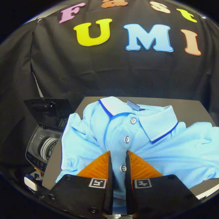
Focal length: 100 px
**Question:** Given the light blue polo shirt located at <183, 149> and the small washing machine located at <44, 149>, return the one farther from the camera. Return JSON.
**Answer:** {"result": "small washing machine"}

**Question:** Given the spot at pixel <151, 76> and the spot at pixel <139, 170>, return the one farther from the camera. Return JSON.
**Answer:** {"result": "spot at pixel <151, 76>"}

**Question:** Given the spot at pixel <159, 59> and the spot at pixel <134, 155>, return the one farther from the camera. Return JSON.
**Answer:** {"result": "spot at pixel <159, 59>"}

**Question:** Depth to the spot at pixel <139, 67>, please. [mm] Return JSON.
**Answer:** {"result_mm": 708}

